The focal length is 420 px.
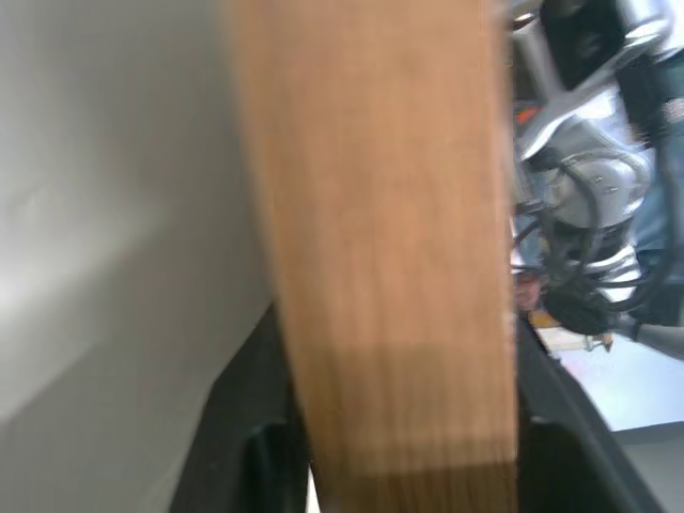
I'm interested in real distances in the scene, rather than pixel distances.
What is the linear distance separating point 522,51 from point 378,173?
148mm

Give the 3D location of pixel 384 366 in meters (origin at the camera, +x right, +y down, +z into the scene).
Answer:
(0.006, 0.015, 0.058)

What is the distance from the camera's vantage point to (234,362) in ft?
0.235

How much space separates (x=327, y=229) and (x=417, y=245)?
1.2 cm

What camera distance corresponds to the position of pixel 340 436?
0.060 m

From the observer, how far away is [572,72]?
0.160 meters

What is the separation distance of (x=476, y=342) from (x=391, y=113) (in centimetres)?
3.2

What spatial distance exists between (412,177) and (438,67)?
0.047ft

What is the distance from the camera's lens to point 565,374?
6.8 cm

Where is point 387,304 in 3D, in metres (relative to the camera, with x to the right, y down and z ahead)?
(0.006, 0.006, 0.057)

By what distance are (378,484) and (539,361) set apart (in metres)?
0.033

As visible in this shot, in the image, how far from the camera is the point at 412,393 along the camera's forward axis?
58mm

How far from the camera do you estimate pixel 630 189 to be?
0.872ft

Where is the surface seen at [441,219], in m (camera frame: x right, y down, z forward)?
(0.013, -0.005, 0.055)

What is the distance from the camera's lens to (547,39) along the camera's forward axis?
16.0 cm

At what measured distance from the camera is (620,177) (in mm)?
260

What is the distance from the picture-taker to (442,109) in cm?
5.4
